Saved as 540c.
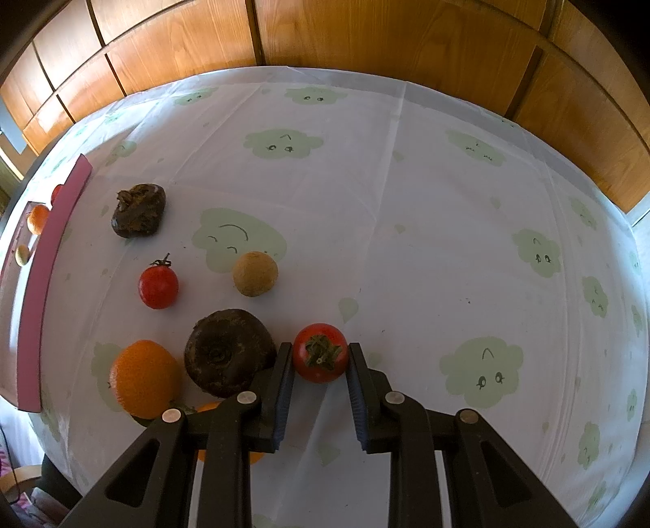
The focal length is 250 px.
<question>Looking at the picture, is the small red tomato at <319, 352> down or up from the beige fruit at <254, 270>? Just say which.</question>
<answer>Down</answer>
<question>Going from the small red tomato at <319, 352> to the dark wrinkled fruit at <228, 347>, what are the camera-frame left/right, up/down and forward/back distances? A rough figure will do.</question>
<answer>Left by 40 millimetres, then up by 0 millimetres, then forward by 3 millimetres</answer>
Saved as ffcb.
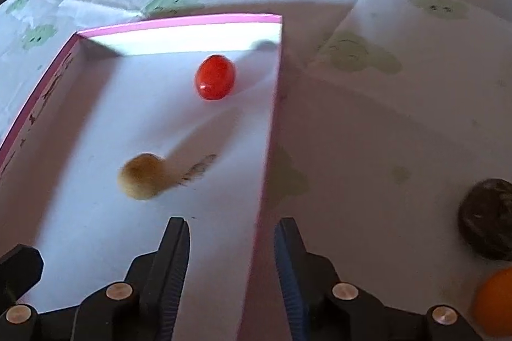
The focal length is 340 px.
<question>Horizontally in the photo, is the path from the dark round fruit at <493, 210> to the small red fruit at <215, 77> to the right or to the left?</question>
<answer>Left</answer>
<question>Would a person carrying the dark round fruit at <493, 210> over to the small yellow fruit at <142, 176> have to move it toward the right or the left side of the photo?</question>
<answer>Left</answer>
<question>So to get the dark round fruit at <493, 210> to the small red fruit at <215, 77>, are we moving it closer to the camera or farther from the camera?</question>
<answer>Farther</answer>
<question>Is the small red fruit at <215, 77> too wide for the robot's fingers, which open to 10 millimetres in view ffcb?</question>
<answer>Yes</answer>
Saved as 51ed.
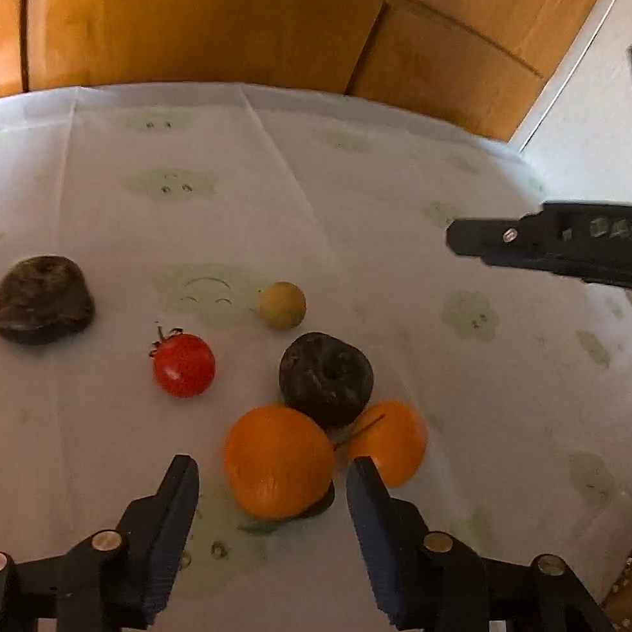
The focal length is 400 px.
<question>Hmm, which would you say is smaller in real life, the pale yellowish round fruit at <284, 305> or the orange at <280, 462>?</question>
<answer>The pale yellowish round fruit</answer>
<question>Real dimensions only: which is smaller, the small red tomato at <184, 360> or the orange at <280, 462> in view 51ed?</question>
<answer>The small red tomato</answer>
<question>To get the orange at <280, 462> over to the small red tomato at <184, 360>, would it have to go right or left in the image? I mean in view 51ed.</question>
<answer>Left</answer>
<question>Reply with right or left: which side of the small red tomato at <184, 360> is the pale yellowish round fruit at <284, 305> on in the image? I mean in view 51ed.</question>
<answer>Right</answer>
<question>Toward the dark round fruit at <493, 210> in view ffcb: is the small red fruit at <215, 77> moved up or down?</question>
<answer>Down</answer>
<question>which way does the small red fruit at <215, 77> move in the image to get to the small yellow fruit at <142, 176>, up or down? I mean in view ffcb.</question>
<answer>Down</answer>
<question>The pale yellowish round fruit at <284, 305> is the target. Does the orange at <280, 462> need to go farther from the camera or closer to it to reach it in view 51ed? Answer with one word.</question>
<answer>Farther</answer>
